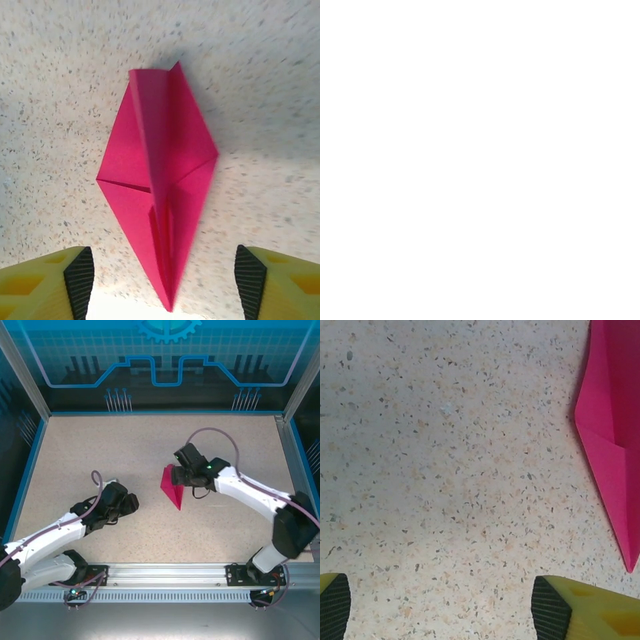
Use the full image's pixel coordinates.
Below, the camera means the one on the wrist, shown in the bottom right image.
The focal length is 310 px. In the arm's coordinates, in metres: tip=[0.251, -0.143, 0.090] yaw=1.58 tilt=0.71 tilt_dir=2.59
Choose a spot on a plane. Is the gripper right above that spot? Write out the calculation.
Plane: at (634, 445)
Spot straight below the gripper: (380, 554)
Error right in the picture ≈ 0.193 m
Error up in the picture ≈ 0.073 m
Picture right, in the arm's axes = (cos(yaw), sin(yaw)) = (cos(1.58), sin(1.58)) = (-0.009, 1.000)
Picture up, in the arm's axes = (-sin(yaw), cos(yaw)) = (-1.000, -0.009)
Move = error right · picture right + error up · picture up = 0.193 · (-0.009, 1.000) + 0.073 · (-1.000, -0.009) = (-0.075, 0.192) m
Goal = tip + move = (0.251, -0.143) + (-0.075, 0.192) = (0.176, 0.049) m
Length of the move = √((-0.075)² + 0.192²) = 0.206 m
Lined up (within 0.02 m)? 0.206 ≥ 0.02, so no
